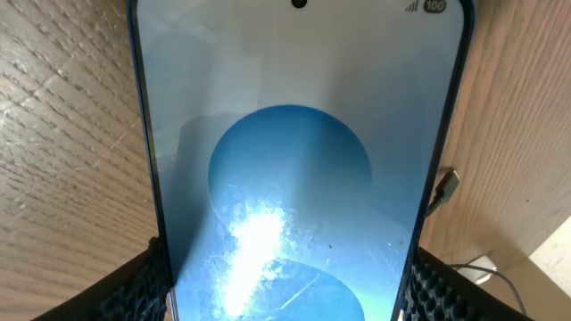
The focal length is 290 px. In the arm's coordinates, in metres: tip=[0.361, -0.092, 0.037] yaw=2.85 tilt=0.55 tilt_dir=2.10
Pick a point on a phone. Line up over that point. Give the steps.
Phone: pixel (298, 89)
Where the gripper would land: (284, 263)
Error right in the picture ≈ 0.011 m
Error up in the picture ≈ 0.052 m
Picture right, in the arm's axes = (cos(yaw), sin(yaw)) = (cos(2.85), sin(2.85)) = (-0.958, 0.287)
Picture up, in the arm's axes = (-sin(yaw), cos(yaw)) = (-0.287, -0.958)
Move = error right × picture right + error up × picture up = 0.011 × (-0.958, 0.287) + 0.052 × (-0.287, -0.958) = (-0.025, -0.047) m
New position = tip + move = (0.361, -0.092) + (-0.025, -0.047) = (0.336, -0.139) m
Length of the move = √((-0.025)² + (-0.047)²) = 0.053 m
Lined up to begin with (within 0.02 m)? 0.053 ≥ 0.02, so no
